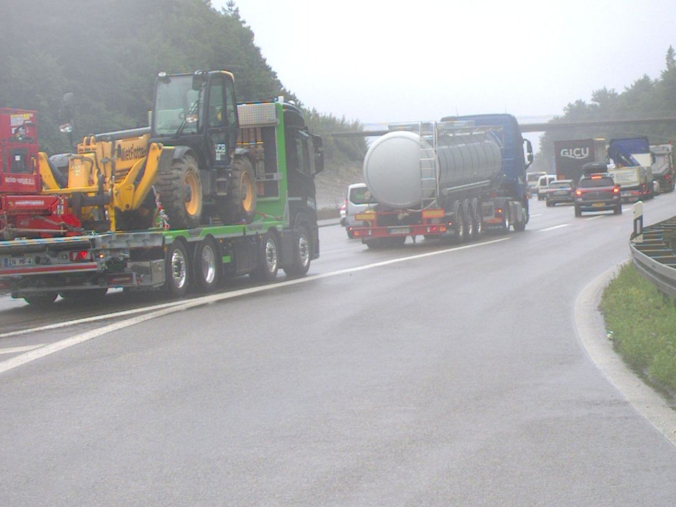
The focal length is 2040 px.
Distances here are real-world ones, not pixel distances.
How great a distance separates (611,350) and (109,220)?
11.7 meters

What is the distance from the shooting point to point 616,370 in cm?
1789

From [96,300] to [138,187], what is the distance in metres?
1.88

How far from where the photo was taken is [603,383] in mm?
16791

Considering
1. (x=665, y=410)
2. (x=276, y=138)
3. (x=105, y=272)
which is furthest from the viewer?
(x=276, y=138)

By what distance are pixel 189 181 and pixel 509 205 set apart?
27.5 meters

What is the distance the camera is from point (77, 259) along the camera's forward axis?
93.6 feet

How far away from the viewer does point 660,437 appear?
1284 cm

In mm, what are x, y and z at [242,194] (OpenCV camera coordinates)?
(-1598, -977, 34173)

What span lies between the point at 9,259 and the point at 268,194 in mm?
7356

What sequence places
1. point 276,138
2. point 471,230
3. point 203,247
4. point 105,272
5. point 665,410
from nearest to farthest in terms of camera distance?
1. point 665,410
2. point 105,272
3. point 203,247
4. point 276,138
5. point 471,230

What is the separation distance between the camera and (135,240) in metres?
29.0

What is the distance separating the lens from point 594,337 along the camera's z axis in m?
22.1

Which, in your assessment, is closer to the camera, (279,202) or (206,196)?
(206,196)

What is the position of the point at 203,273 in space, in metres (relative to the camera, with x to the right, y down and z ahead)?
(-2.08, 0.31, 31.55)

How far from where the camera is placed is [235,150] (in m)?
33.4

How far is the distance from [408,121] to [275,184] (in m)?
17.0

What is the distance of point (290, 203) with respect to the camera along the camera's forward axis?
36.7 m

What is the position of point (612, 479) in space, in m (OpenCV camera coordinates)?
(1.50, 1.23, 11.14)

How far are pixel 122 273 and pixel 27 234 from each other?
1505mm

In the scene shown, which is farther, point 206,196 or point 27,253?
point 206,196

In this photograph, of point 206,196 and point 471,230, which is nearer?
point 206,196

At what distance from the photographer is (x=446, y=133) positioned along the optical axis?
171ft
